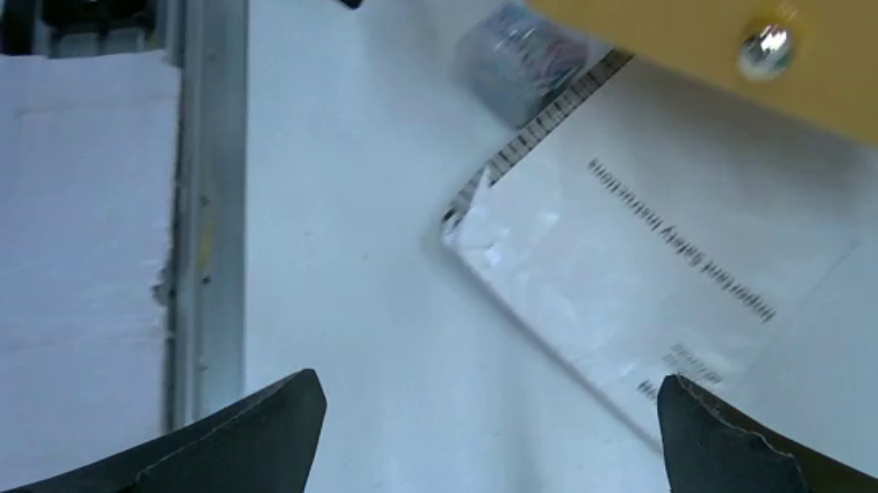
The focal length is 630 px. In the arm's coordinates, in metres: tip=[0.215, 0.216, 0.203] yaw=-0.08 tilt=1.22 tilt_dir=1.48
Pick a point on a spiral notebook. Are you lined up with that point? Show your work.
Spiral notebook: at (645, 271)
Going straight down, the gripper lands at: (498, 470)
Offset right in the picture ≈ 0.081 m
Offset up in the picture ≈ 0.108 m
Picture right, in the arm's axes = (cos(yaw), sin(yaw)) = (cos(-0.08), sin(-0.08)) = (0.997, -0.080)
Picture up, in the arm's axes = (-sin(yaw), cos(yaw)) = (0.080, 0.997)
Move = offset right × picture right + offset up × picture up = 0.081 × (0.997, -0.080) + 0.108 × (0.080, 0.997) = (0.089, 0.101) m
New position = tip + move = (0.215, 0.216) + (0.089, 0.101) = (0.304, 0.317) m
Length of the move = √(0.089² + 0.101²) = 0.135 m
Lined up (within 0.02 m)? 0.135 ≥ 0.02, so no
